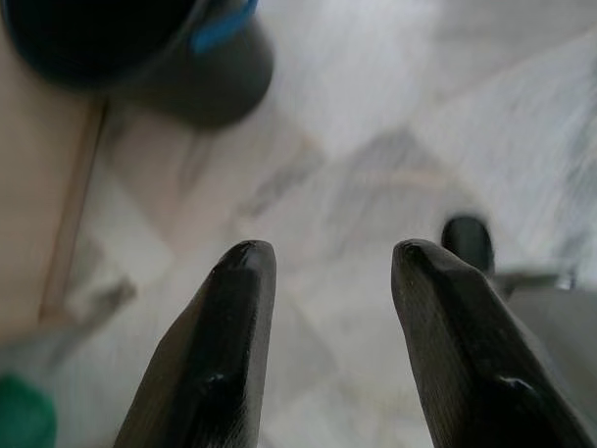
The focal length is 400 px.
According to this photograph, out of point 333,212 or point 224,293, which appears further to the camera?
point 333,212

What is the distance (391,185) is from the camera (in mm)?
632

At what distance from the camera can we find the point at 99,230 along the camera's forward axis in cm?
82.2

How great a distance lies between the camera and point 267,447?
0.684 metres

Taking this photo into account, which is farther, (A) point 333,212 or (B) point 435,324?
(A) point 333,212

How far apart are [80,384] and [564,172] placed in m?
0.978

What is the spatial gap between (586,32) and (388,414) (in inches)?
25.37

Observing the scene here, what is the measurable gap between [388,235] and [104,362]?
62.8 cm

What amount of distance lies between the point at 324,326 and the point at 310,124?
1.119ft

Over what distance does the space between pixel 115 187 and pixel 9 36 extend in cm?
34.2

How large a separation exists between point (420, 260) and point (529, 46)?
2.140 feet

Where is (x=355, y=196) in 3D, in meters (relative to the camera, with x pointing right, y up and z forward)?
(0.093, 0.045, 0.649)

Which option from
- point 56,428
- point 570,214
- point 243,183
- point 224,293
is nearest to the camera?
point 224,293

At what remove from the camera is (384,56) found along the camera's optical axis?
2.114 feet

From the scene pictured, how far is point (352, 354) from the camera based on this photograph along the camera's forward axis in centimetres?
64.2

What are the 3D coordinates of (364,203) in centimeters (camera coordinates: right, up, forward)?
(10.7, 3.3, 64.4)

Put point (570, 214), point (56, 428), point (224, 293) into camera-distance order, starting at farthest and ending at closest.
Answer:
point (56, 428), point (570, 214), point (224, 293)

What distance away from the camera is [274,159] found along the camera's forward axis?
0.695 metres

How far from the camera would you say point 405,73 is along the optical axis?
24.93 inches

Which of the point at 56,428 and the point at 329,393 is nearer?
the point at 329,393

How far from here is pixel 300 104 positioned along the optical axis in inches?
26.92

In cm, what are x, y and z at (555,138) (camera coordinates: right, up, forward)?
(37.6, 12.5, 56.9)

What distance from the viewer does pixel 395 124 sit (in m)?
0.634
